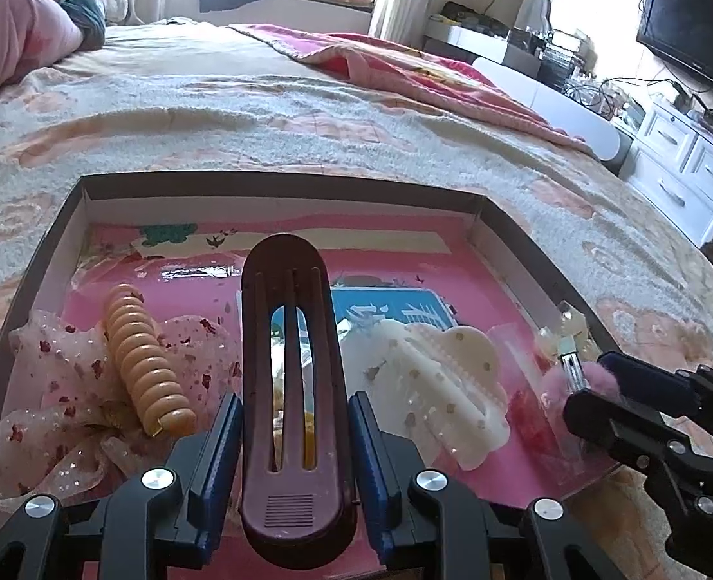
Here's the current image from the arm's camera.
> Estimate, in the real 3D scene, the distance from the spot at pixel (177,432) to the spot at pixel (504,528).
It's about 9.6 centimetres.
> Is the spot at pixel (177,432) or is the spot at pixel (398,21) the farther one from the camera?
The spot at pixel (398,21) is the more distant one.
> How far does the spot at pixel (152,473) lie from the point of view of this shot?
7.0 centimetres or so.
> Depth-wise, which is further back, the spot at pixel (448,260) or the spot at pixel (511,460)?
The spot at pixel (448,260) is the more distant one.
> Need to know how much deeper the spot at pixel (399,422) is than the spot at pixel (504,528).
My estimate is 7.9 centimetres.
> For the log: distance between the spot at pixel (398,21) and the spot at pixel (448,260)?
Straight line: 269.5 centimetres.
